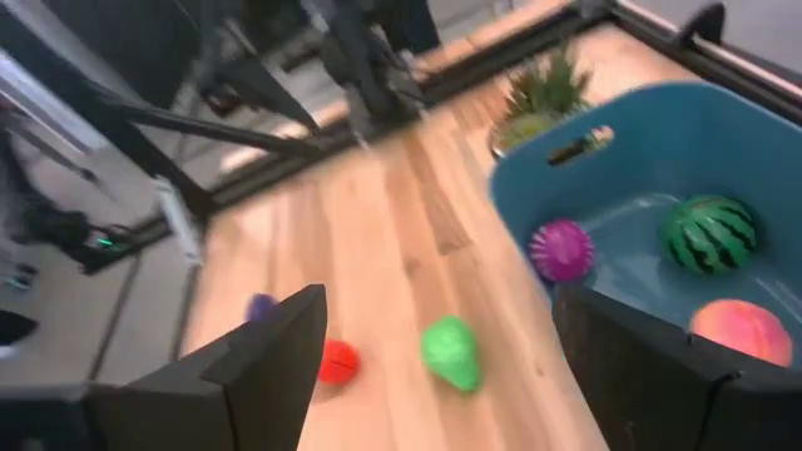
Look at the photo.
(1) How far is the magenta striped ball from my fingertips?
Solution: About 274mm
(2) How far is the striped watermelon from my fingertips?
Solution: About 294mm
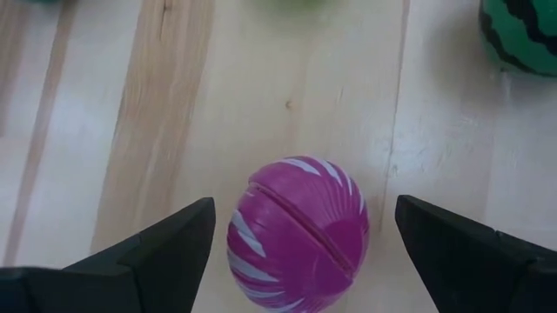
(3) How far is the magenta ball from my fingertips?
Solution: About 28mm
